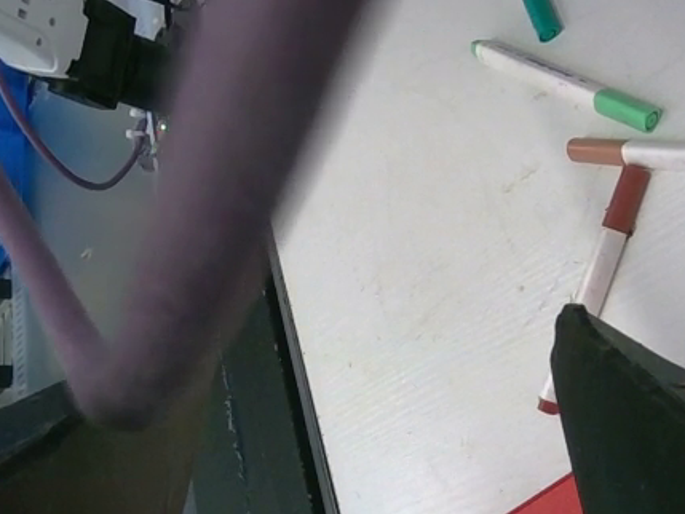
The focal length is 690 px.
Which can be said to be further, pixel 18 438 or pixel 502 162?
pixel 502 162

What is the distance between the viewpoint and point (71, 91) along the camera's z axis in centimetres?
58.2

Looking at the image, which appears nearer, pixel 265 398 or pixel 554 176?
pixel 554 176

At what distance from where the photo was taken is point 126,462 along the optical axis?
0.340 ft

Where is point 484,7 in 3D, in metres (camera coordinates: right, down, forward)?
(0.084, -0.148, 0.399)

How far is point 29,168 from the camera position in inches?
37.85

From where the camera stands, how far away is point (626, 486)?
0.102 metres

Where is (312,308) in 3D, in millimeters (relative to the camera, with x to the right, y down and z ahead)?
(-20, 35, 474)

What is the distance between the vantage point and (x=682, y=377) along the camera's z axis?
0.327 ft

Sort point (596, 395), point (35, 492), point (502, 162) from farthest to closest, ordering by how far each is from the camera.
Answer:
point (502, 162) → point (596, 395) → point (35, 492)

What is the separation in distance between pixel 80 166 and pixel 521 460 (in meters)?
0.662

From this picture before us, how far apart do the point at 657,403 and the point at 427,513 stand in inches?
12.24

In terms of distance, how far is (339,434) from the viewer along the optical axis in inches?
17.17

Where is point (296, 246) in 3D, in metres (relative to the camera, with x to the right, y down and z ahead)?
(-0.032, -0.008, 0.499)

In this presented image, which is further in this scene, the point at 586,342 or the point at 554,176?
the point at 554,176

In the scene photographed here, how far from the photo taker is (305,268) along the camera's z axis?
1.598 feet

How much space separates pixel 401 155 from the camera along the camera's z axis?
433 mm

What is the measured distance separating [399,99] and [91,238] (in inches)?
18.06

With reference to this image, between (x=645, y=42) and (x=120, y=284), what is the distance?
542mm

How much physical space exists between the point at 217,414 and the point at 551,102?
34.0 cm

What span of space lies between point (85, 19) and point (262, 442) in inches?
14.24

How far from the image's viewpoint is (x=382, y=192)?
0.441 meters

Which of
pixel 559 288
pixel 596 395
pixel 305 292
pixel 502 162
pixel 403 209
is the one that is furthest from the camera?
pixel 305 292
